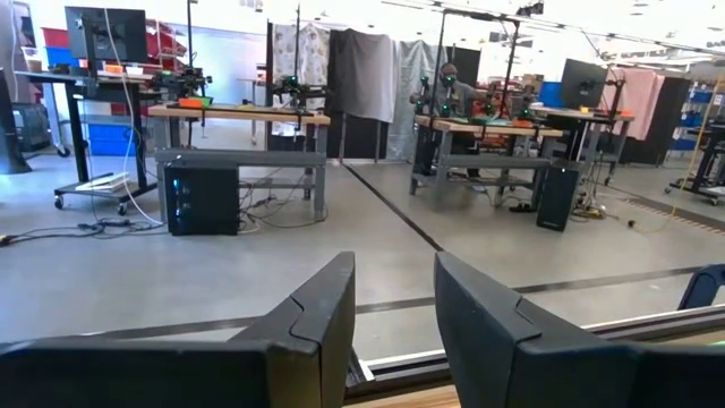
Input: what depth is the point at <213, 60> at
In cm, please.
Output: Around 418.0 cm
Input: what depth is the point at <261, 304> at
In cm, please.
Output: Around 191.2 cm
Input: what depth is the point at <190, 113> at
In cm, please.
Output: Around 241.6 cm
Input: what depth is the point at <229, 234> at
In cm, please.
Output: Around 270.7 cm
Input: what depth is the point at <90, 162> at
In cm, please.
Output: Around 379.5 cm
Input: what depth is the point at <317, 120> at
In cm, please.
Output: Around 265.2 cm
